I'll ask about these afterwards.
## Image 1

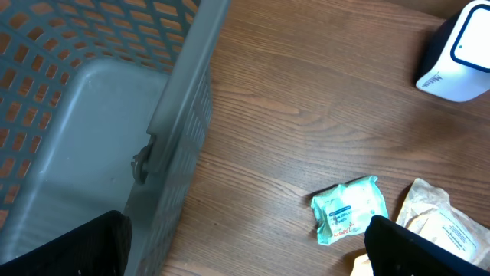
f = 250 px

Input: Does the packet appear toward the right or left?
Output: right
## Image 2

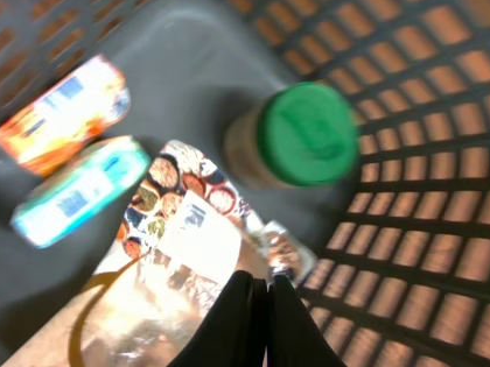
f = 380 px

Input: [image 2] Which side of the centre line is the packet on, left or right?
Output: left
